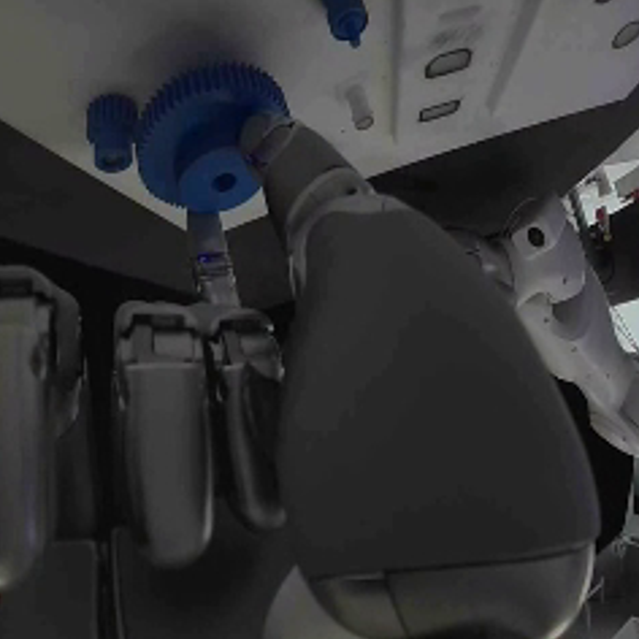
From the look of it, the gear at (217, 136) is 5.0 inches from the camera.
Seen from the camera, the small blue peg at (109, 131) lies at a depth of 4.7 inches.
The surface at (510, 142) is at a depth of 10.7 inches.
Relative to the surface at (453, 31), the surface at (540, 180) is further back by 10.7 inches.
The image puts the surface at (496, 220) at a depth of 21.4 inches.
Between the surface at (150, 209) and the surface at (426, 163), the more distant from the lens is the surface at (426, 163).
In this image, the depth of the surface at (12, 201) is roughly 6.2 inches.
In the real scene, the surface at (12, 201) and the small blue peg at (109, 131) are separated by 4.1 inches, point to point.
